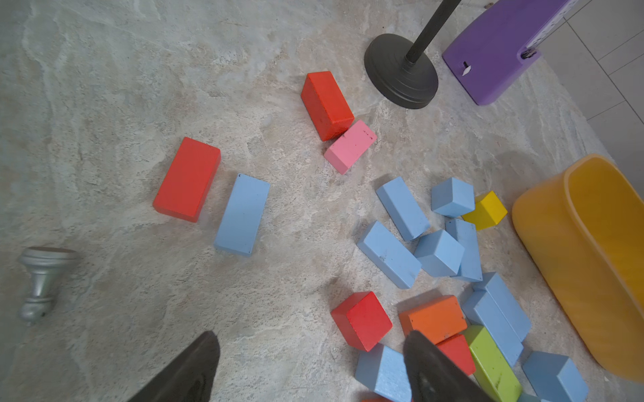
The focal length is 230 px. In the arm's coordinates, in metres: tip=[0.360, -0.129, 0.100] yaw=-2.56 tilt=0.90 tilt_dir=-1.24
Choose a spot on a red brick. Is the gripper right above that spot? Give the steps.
Red brick: pixel (188, 180)
Spot straight below the gripper: (278, 325)
Offset right in the image ≈ -0.077 m
Offset up in the image ≈ 0.095 m
Image right, in the arm's axes = (cos(yaw), sin(yaw)) = (cos(-2.56), sin(-2.56)) = (-0.836, -0.549)
Image up, in the arm's axes = (-sin(yaw), cos(yaw)) = (0.549, -0.836)
Move = offset right × image right + offset up × image up = -0.077 × (-0.836, -0.549) + 0.095 × (0.549, -0.836) = (0.117, -0.037) m
New position = tip + move = (0.360, -0.129) + (0.117, -0.037) = (0.477, -0.166) m
Length of the move = √(0.117² + (-0.037)²) = 0.123 m
Lined up (within 0.02 m)? 0.123 ≥ 0.02, so no
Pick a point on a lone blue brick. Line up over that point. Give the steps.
Lone blue brick: pixel (242, 215)
Spot straight below the gripper: (278, 325)
Offset right in the image ≈ -0.035 m
Offset up in the image ≈ 0.074 m
Image right, in the arm's axes = (cos(yaw), sin(yaw)) = (cos(-2.56), sin(-2.56)) = (-0.836, -0.549)
Image up, in the arm's axes = (-sin(yaw), cos(yaw)) = (0.549, -0.836)
Move = offset right × image right + offset up × image up = -0.035 × (-0.836, -0.549) + 0.074 × (0.549, -0.836) = (0.070, -0.043) m
New position = tip + move = (0.360, -0.129) + (0.070, -0.043) = (0.430, -0.172) m
Length of the move = √(0.070² + (-0.043)²) = 0.082 m
Lined up already (within 0.02 m)? 0.082 ≥ 0.02, so no
